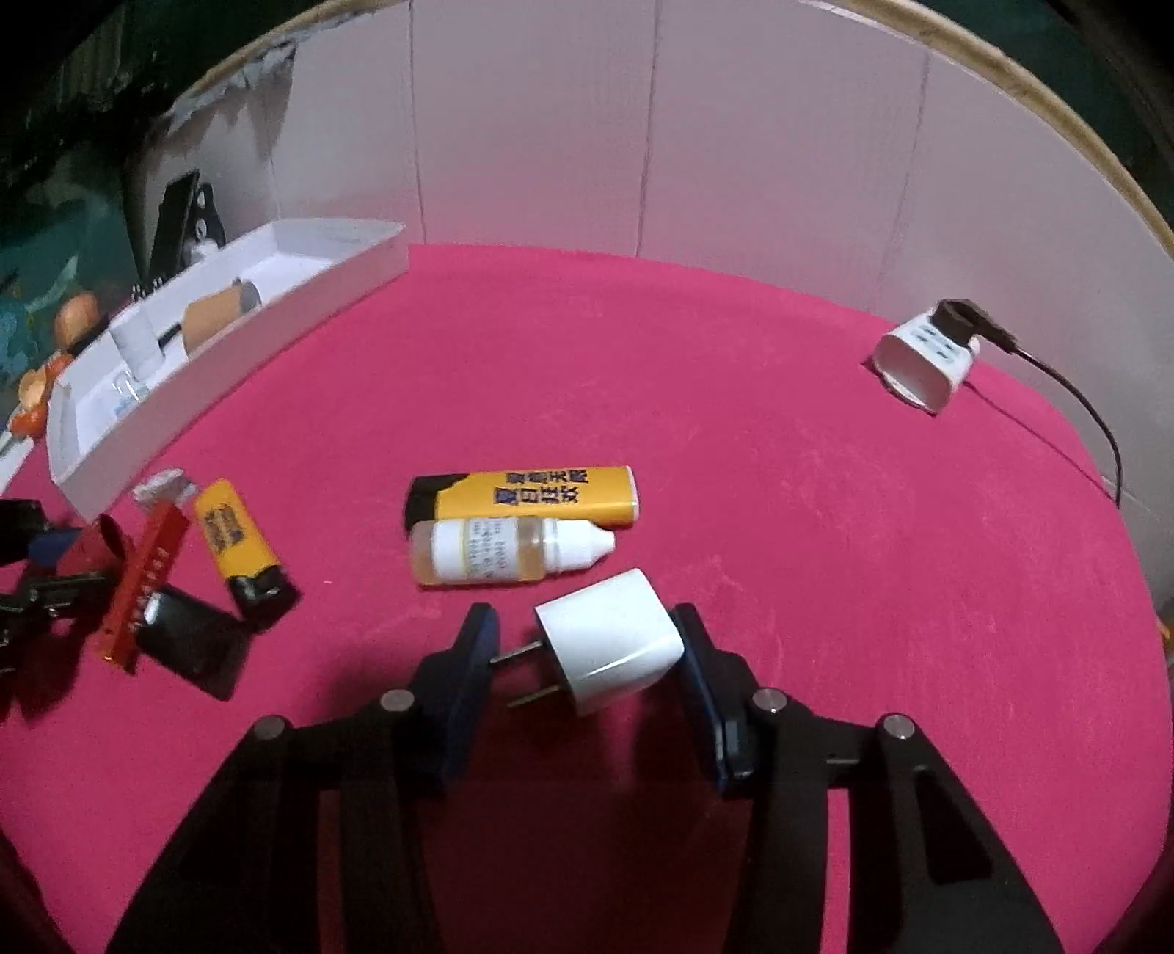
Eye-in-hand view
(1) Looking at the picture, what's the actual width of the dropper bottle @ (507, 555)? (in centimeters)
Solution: 1.9 cm
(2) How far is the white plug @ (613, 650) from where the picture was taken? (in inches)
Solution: 3.8 in
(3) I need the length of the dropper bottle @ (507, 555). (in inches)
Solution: 2.4 in
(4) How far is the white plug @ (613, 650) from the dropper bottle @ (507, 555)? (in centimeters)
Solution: 4.6 cm
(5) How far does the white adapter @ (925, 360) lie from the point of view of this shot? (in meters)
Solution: 0.195 m
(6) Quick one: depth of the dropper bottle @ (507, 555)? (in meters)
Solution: 0.128 m
